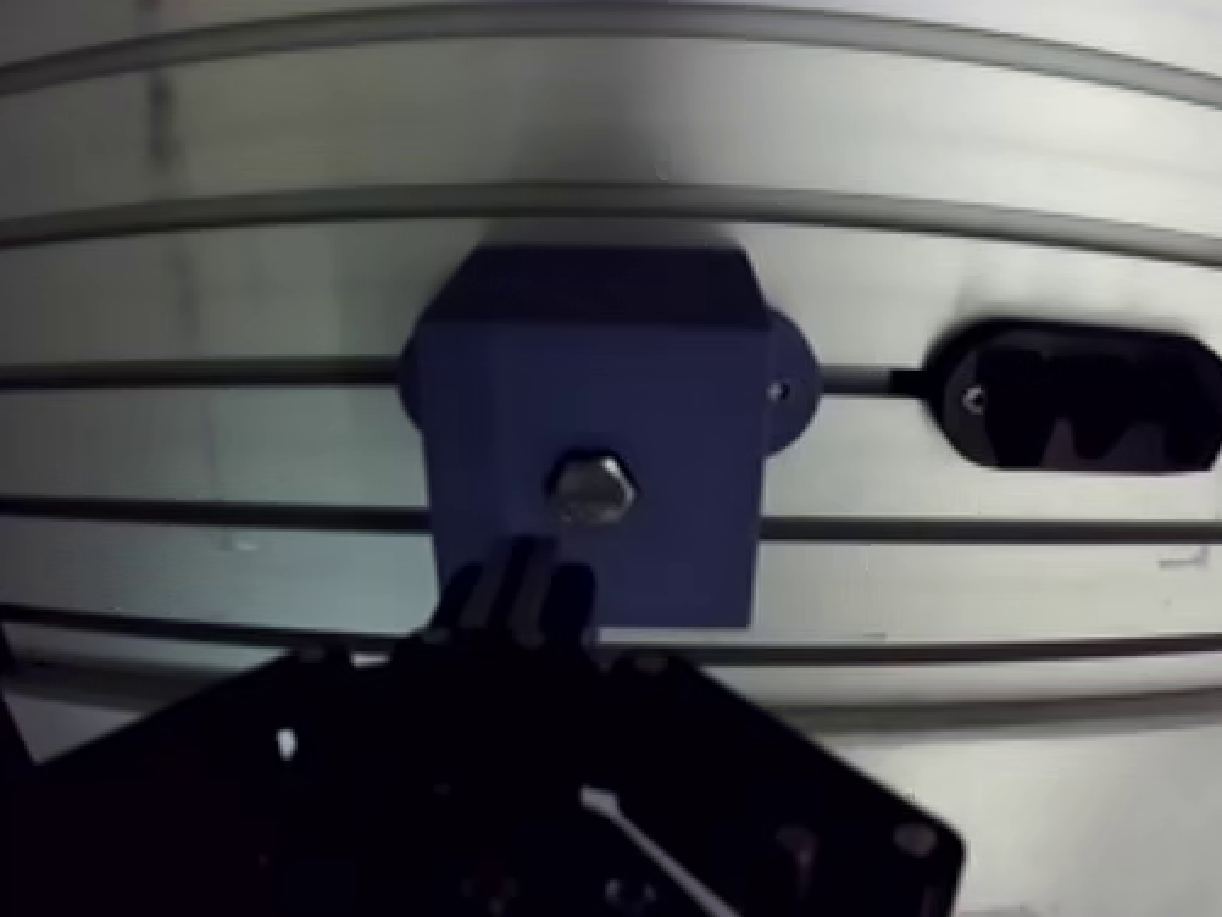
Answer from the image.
Could you tell me whether the bolt at (591, 488) would fit into a gap 0.7 centimetres wide? Reply YES or NO. NO
How far does the bolt at (591, 488) lie from the point of view of this shot? about 20.2 centimetres
